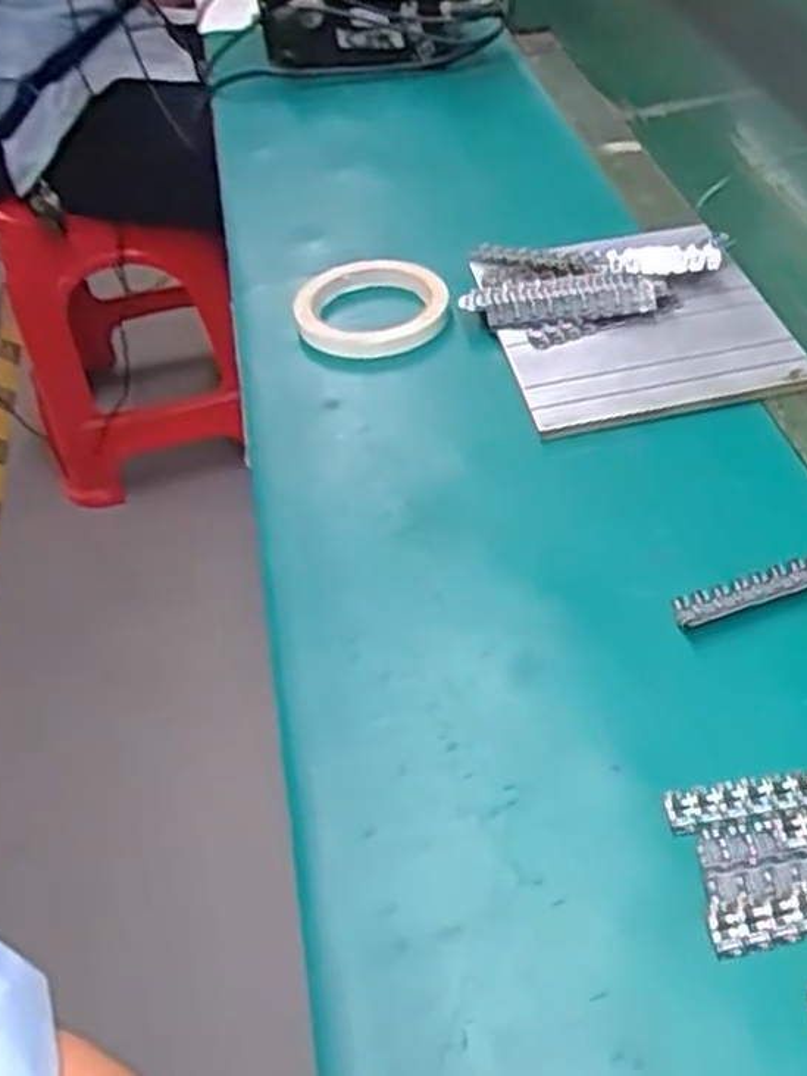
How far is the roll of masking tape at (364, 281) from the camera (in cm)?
69.6
